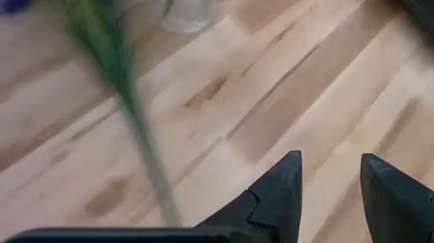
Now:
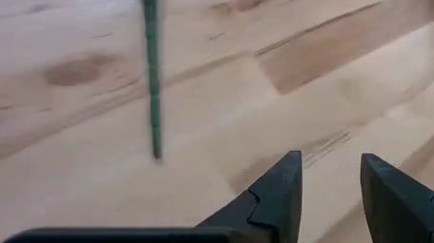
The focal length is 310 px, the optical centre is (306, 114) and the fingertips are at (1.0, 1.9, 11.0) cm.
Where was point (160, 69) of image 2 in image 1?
[162, 176]
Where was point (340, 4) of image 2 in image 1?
[286, 59]
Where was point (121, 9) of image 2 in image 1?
[118, 134]
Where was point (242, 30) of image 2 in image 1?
[212, 119]
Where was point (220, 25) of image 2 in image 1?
[195, 121]
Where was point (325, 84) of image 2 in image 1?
[285, 142]
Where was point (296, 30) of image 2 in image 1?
[255, 101]
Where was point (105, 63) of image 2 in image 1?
[123, 185]
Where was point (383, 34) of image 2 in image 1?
[326, 76]
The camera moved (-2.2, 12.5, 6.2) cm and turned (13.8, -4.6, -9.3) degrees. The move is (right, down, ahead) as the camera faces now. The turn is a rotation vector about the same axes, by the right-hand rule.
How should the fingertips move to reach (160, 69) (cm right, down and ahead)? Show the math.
In image 1: (162, 176)
Lens distortion: small
Corrected for the turn = (162, 176) rotated by (-13.8, 4.6, 9.3) degrees = (168, 231)
Shift in y = 231 - 69 = 162 px
Pixels from centre = 231 - 114 = 117 px
Depth = (focal length * move down - pixels from centre * move ahead) / shift = (310 * 12.5 - 117 * 6.2) / 162 = (3875 - 725.4) / 162 = 3149.6 / 162 = 19.4 cm
Right of the camera = (x - centre x) * depth / focal length = (160 - 306) * 19.4 / 310 = -9.1 cm
Down from the camera = (y - centre y) * depth / focal length = (69 - 114) * 19.4 / 310 = -2.8 cm
From the fingertips = (right, down, depth) - fingertips = (-9.1, -2.8, 19.4) - (1.0, 1.9, 11.0) = (-10.1, -4.7, 8.4) cm
Between the fingers? no
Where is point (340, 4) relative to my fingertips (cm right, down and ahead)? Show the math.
In image 1: (286, 59)
Lens distortion: small
Corrected for the turn = (286, 59) rotated by (-13.8, 4.6, 9.3) degrees = (314, 134)
Shift in y = 134 - 4 = 130 px
Pixels from centre = 134 - 114 = 20 px
Depth = (focal length * move down - pixels from centre * move ahead) / shift = (310 * 12.5 - 20 * 6.2) / 130 = (3875 - 124) / 130 = 3751 / 130 = 28.9 cm
Right of the camera = (x - centre x) * depth / focal length = (340 - 306) * 28.9 / 310 = 3.2 cm
Down from the camera = (y - centre y) * depth / focal length = (4 - 114) * 28.9 / 310 = -10.3 cm
From the fingertips = (right, down, depth) - fingertips = (3.2, -10.3, 28.9) - (1.0, 1.9, 11.0) = (2.2, -12.2, 17.9) cm
Between the fingers? no
